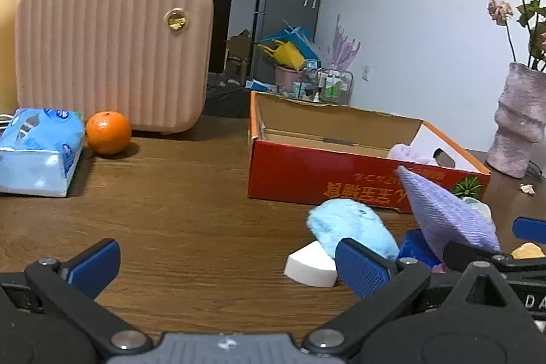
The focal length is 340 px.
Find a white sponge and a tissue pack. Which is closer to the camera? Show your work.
White sponge: at (310, 266), depth ≈ 25.6 cm
Tissue pack: at (32, 149), depth ≈ 30.3 cm
Depths: 25.6 < 30.3
Answer: white sponge
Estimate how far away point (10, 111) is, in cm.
49.4
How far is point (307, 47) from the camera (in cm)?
236.0
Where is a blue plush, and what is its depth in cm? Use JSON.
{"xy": [348, 225], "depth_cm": 27.3}
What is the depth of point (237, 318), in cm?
22.5
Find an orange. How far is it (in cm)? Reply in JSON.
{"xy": [109, 131], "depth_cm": 41.4}
